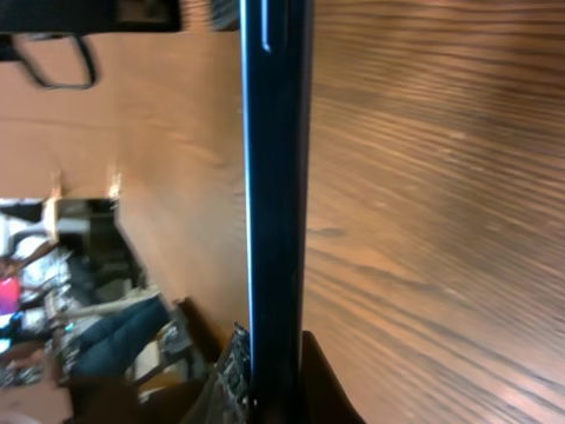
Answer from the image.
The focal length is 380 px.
depth reading for the point at 137,351 (centimetres): 180
camera-to-point at 390,299 distance (centimetres): 23
camera range to the point at 443,39 (centimetres): 19
the point at 324,64 depth (from camera) (centimetres): 27
the point at 443,39 / the point at 137,351 distance (centimetres): 193
depth to the point at 327,273 (centimetres): 28
